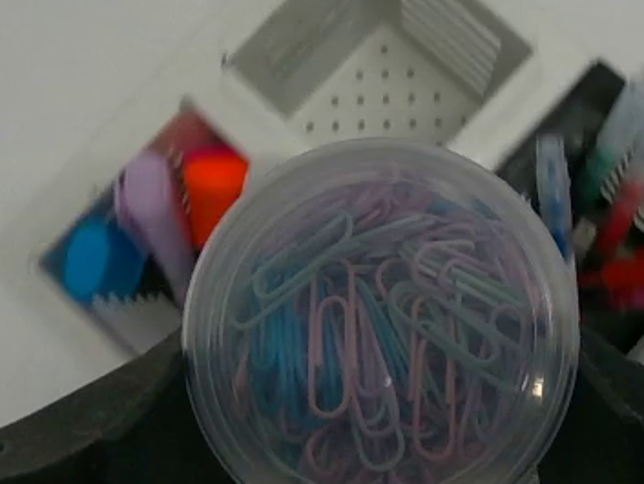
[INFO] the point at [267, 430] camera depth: 4.4 in
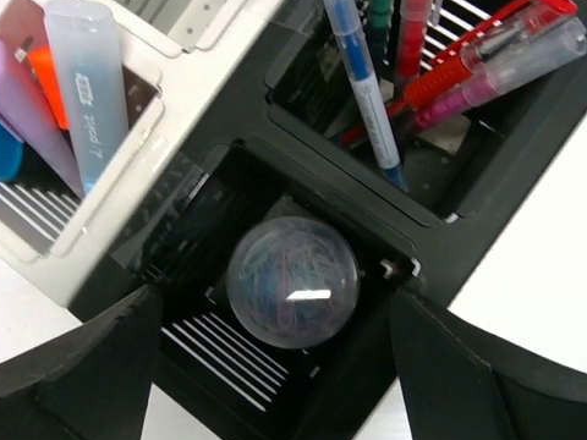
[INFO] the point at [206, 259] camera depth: 8.9 in
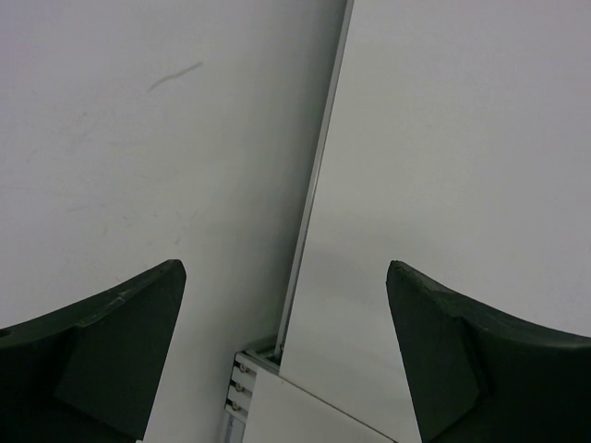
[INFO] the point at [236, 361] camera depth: 21.3 in
